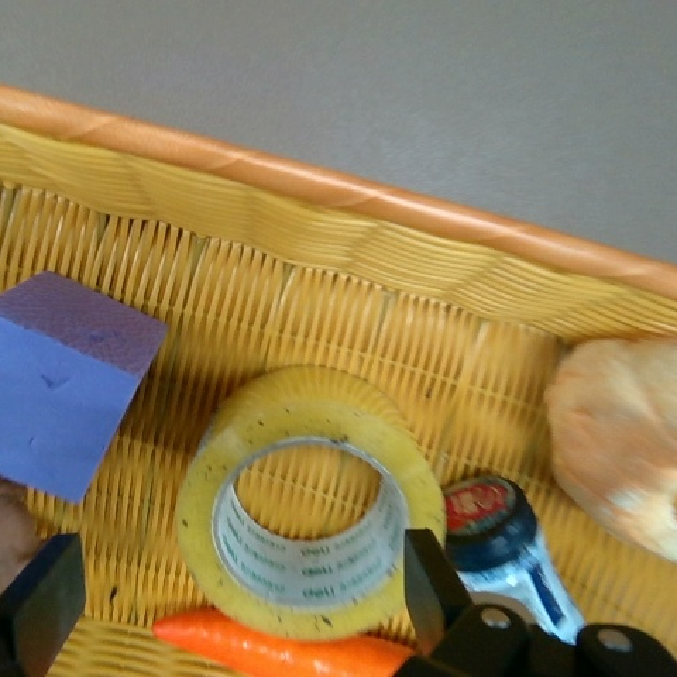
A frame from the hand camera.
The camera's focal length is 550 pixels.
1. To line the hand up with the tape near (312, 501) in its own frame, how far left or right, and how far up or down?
Right: 28 mm, down: 34 mm.
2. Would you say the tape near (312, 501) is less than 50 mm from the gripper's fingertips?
No.
